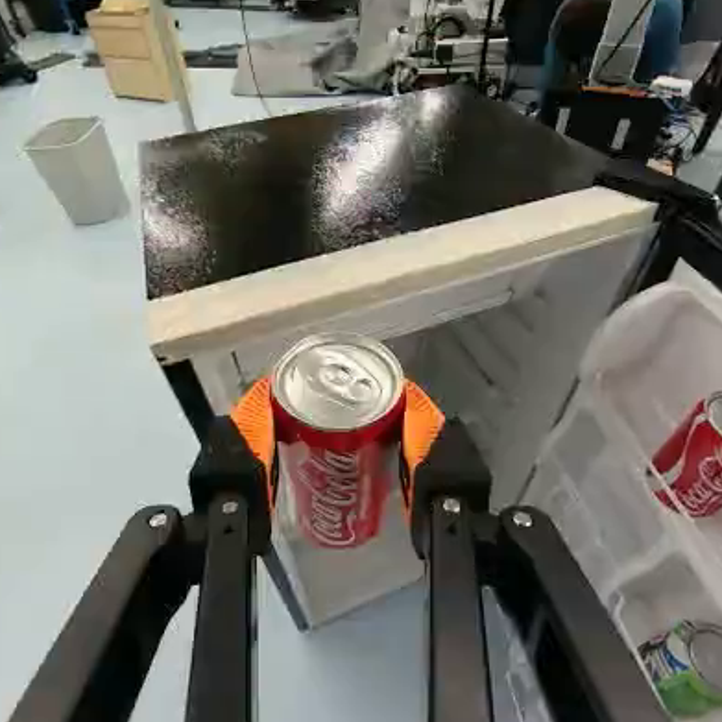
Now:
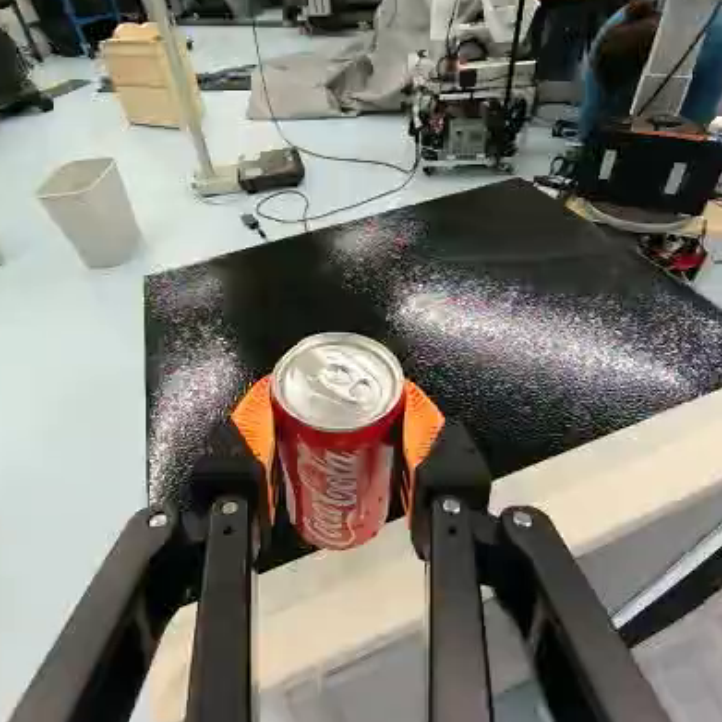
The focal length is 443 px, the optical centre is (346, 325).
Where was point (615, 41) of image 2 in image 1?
[573, 12]
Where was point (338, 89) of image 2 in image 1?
[324, 69]
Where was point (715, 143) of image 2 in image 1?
[655, 99]
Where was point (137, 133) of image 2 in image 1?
[123, 105]
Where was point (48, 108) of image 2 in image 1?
[33, 79]
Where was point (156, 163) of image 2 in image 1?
[141, 133]
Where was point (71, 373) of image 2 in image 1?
[58, 315]
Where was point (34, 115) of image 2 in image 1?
[18, 86]
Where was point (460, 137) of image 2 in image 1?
hidden
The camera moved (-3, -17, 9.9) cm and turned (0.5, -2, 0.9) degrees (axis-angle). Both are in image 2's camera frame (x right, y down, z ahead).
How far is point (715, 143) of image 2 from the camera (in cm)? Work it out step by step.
Same point in image 1: (655, 99)
Lens distortion: small
With the camera's turn undone = (655, 99) rotated by (-0.5, 2, -0.9) degrees = (673, 93)
Parallax in y = 93 − 143 = -50 px
Pixels from centre = 93 − 325 = -232 px
Depth = (focal length × move down − pixels from centre × move ahead) ÷ parallax = (443 × (-17) − (-232) × 9.9) ÷ (-50) = (-7531 − (-2296.8)) ÷ (-50) = -5234.2 ÷ (-50) = 104.7 cm
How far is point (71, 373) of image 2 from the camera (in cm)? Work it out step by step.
Same point in image 1: (58, 315)
Lens distortion: small
With the camera's turn undone = (58, 315) rotated by (-0.5, 2, -0.9) degrees = (79, 323)
Parallax in y = 323 − 373 = -50 px
Pixels from centre = 323 − 325 = -2 px
Depth = (focal length × move down − pixels from centre × move ahead) ÷ parallax = (443 × (-17) − (-2) × 9.9) ÷ (-50) = (-7531 − (-19.8)) ÷ (-50) = -7511.2 ÷ (-50) = 150.2 cm
